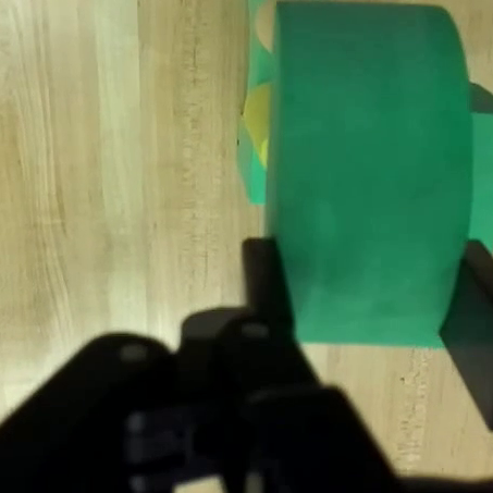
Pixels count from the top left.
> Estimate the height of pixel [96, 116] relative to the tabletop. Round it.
about 0 in
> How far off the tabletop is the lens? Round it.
about 21 in
